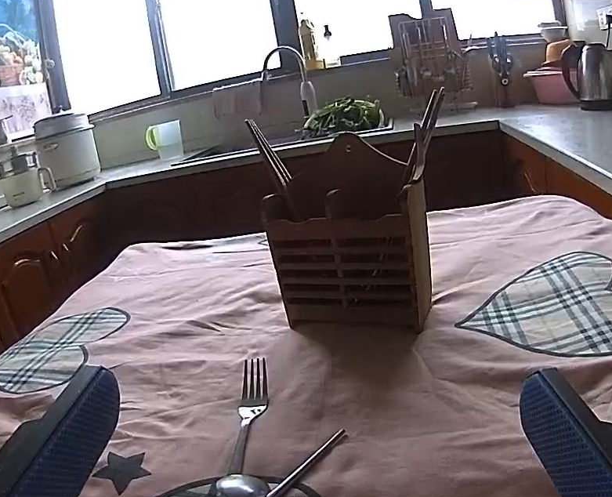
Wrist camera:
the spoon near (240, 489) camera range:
11.2 in
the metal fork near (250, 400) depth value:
15.4 in
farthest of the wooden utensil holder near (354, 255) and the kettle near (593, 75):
The kettle
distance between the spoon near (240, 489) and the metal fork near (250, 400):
4.3 in
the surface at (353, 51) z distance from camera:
82.9 in
